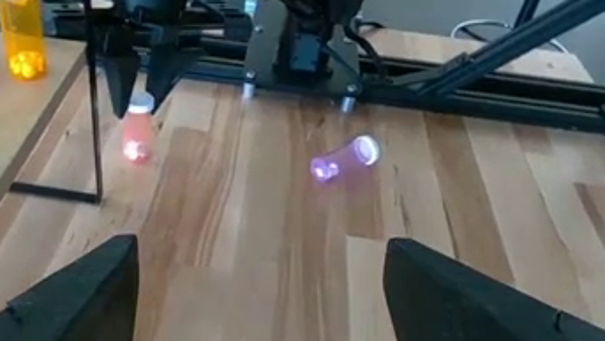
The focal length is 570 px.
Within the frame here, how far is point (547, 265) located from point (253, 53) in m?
0.352

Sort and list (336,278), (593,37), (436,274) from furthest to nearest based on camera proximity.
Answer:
(593,37) → (336,278) → (436,274)

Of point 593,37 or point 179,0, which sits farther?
point 593,37

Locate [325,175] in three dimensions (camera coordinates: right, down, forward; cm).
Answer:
(1.9, 0.5, 52.5)

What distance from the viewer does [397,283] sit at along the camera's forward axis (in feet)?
0.342

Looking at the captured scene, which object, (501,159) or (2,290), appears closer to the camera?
(2,290)

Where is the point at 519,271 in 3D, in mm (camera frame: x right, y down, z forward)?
(170, 80, 483)

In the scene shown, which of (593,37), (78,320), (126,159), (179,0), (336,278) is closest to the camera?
(78,320)

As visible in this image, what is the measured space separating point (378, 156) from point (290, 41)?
15.4cm

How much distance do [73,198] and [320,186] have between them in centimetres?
21.5

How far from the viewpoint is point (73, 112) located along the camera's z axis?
0.545m

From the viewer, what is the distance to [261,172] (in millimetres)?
522

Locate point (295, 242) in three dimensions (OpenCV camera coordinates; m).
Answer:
(-0.007, 0.058, 0.464)

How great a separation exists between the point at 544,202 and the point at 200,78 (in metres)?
0.361

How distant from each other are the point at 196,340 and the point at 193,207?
0.126m

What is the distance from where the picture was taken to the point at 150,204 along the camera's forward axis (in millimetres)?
470

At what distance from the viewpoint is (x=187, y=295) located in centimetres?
40.7

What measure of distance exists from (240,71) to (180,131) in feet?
0.363

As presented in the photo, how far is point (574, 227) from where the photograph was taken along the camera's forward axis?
533mm

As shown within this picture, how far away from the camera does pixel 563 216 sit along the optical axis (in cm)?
54.4

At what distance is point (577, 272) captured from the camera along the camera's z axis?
1.614ft

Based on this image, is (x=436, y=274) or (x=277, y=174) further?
(x=277, y=174)

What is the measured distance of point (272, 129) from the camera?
57.4 cm
